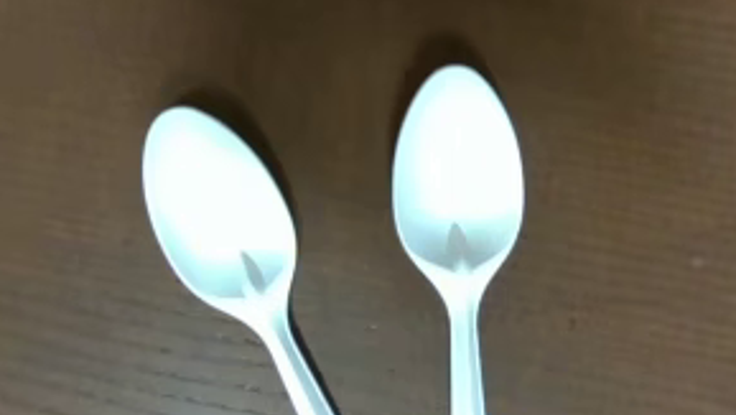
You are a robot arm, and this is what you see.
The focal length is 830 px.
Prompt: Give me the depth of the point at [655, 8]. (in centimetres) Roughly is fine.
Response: 25 centimetres.

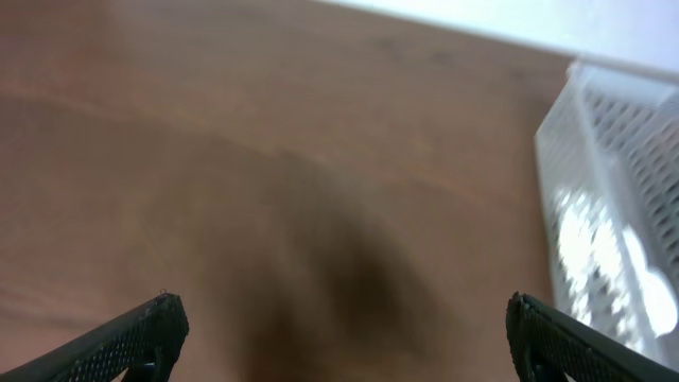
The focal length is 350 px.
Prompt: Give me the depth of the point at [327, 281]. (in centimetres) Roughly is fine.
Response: 27 centimetres.

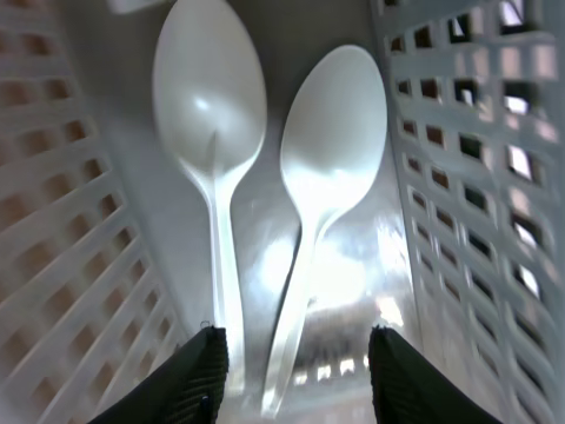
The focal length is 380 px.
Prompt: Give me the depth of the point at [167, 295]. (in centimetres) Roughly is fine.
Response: 16 centimetres.

